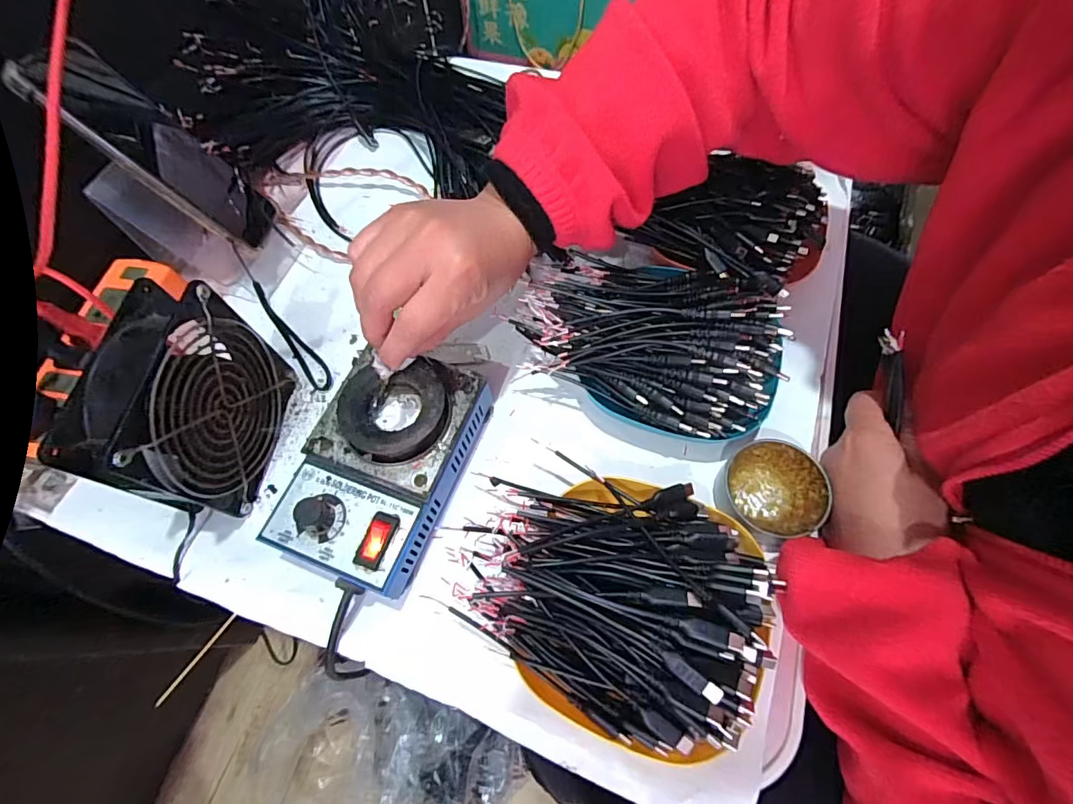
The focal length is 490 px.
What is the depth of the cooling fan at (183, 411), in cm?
31.5
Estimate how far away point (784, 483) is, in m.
0.307
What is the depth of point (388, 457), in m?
0.294
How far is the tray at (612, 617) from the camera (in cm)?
28.1
